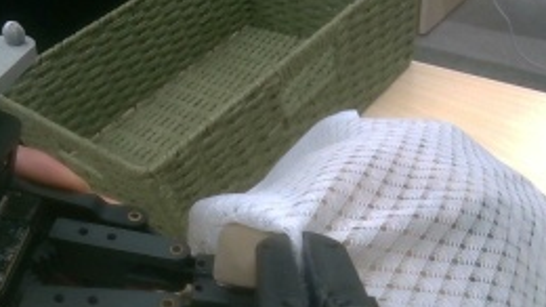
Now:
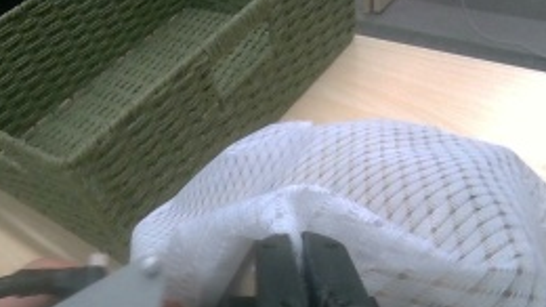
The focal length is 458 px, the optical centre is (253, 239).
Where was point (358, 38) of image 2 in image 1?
[414, 64]
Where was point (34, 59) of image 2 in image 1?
[106, 71]
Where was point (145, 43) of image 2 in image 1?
[206, 58]
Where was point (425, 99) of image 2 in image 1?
[480, 128]
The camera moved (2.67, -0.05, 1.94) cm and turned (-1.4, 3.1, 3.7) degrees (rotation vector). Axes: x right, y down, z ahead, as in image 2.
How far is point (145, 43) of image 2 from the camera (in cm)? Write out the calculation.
In image 1: (206, 58)
Lens distortion: small
Without the rotation = (206, 58) rotated by (1.4, -3.1, -3.7) degrees = (168, 48)
Parallax in x = 168 - 145 = 23 px
Pixels from centre = 168 - 253 = -85 px
Depth = (focal length · move right - pixels from centre · move ahead) / parallax = (458 · 2.67 - (-85) · 1.94) / 23 = (1222.86 - (-164.9)) / 23 = 1387.76 / 23 = 60.3 cm
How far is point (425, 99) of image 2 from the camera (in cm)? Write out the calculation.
In image 1: (480, 128)
Lens distortion: small
Without the rotation = (480, 128) rotated by (1.4, -3.1, -3.7) degrees = (444, 106)
Parallax in x = 444 - 425 = 19 px
Pixels from centre = 444 - 253 = 191 px
Depth = (focal length · move right - pixels from centre · move ahead) / parallax = (458 · 2.67 - 191 · 1.94) / 19 = (1222.86 - 370.54) / 19 = 852.32 / 19 = 44.9 cm
